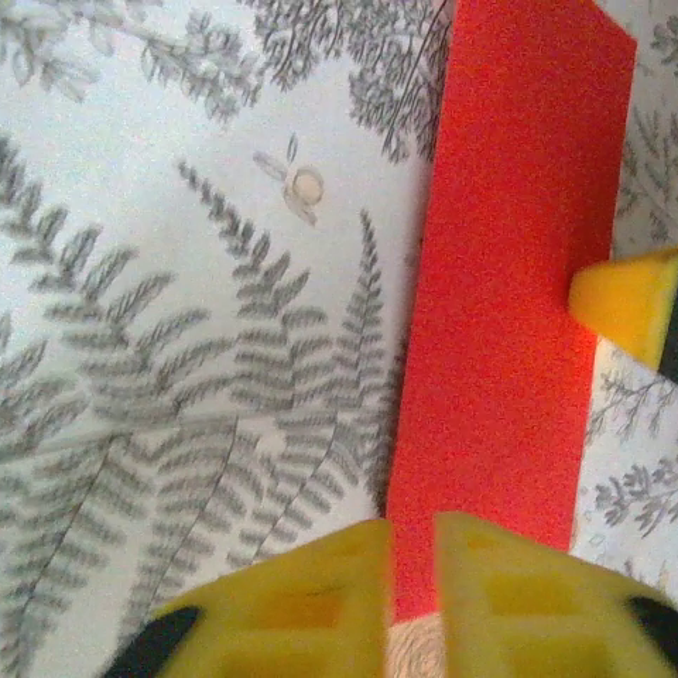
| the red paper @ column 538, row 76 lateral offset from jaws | 3.9 centimetres right. |
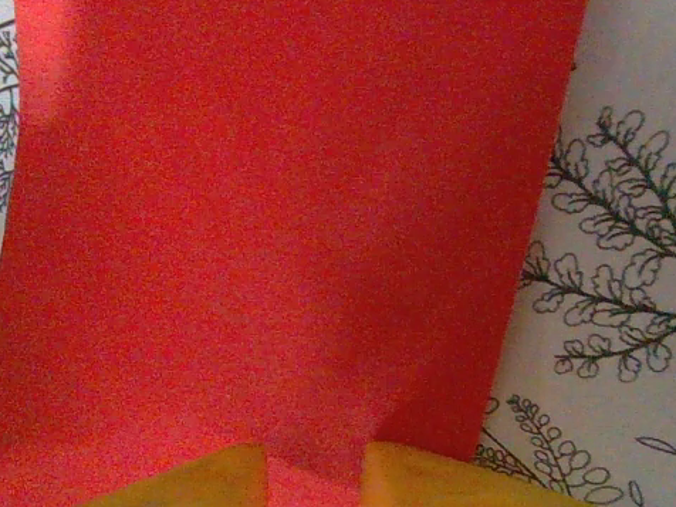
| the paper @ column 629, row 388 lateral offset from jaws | 4.0 centimetres right. |
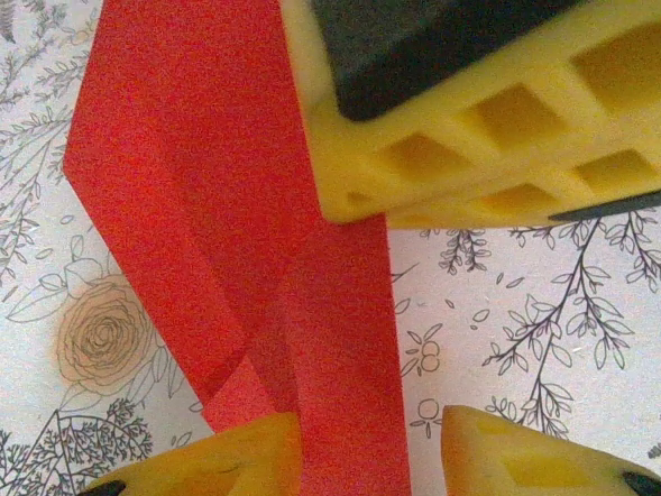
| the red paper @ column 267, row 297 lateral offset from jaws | 3.1 centimetres left. |
